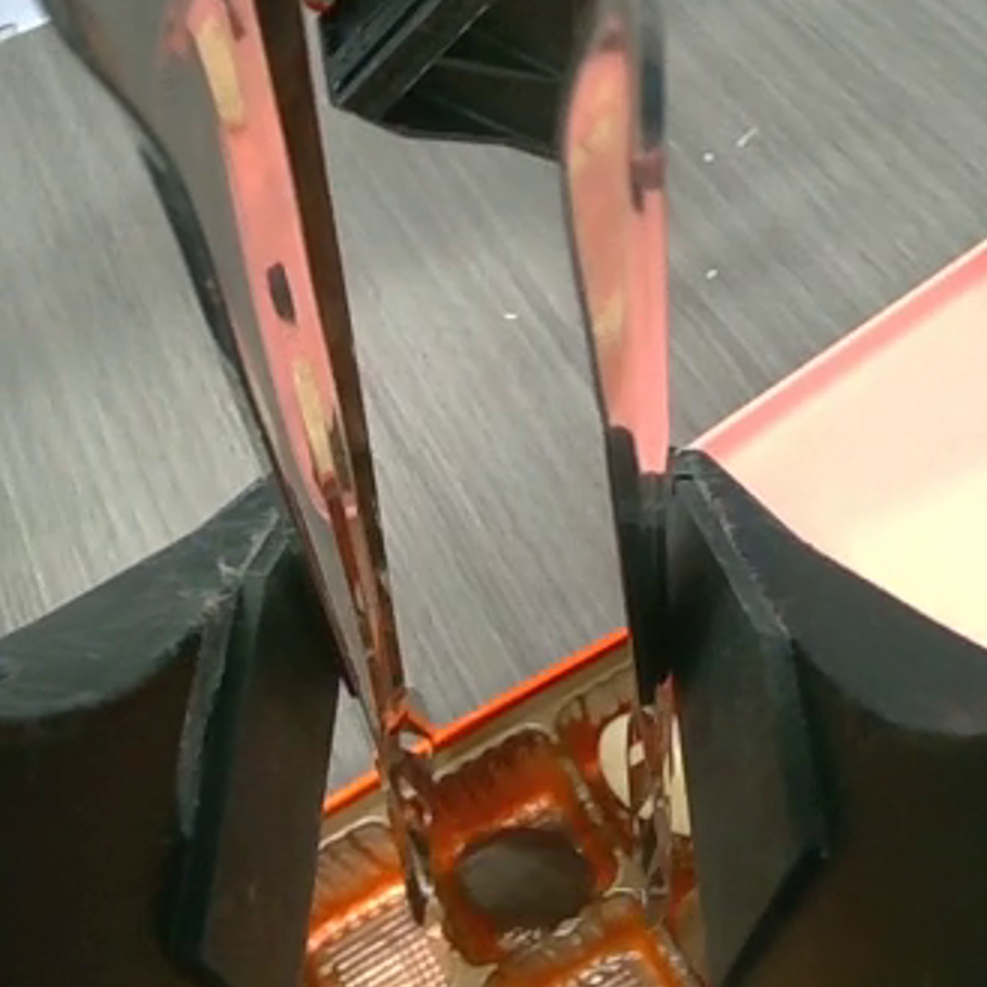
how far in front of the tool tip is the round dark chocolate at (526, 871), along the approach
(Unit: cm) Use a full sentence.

Along where the gripper points, the separation between its tips and the round dark chocolate at (526, 871) is 0.8 centimeters.

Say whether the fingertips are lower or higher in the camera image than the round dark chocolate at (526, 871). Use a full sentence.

In the camera image, the fingertips appear higher than the round dark chocolate at (526, 871).

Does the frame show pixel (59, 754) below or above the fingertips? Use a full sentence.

In the frame, pixel (59, 754) is below the fingertips.

